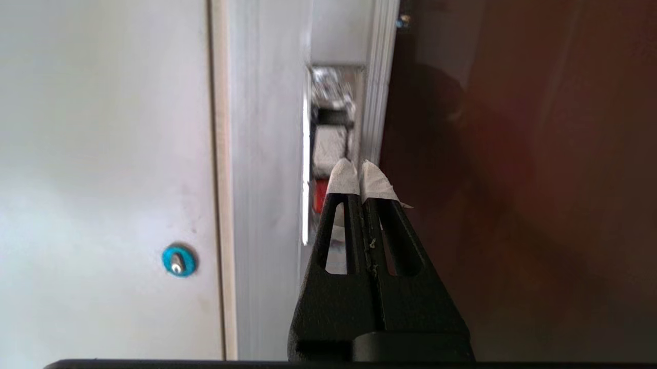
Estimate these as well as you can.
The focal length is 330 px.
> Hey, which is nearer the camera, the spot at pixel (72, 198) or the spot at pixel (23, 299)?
spot at pixel (72, 198)
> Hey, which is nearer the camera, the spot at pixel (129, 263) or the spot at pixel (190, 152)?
spot at pixel (190, 152)
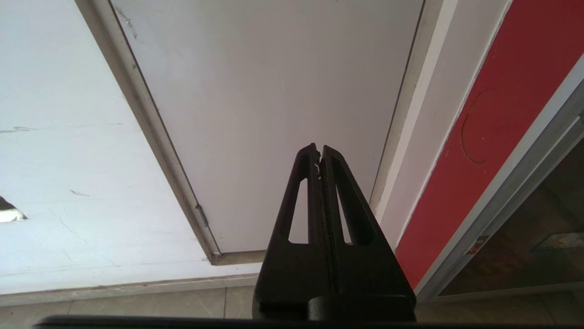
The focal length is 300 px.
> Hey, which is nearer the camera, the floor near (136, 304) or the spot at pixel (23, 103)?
spot at pixel (23, 103)
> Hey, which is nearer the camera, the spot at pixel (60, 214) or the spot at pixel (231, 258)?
spot at pixel (60, 214)
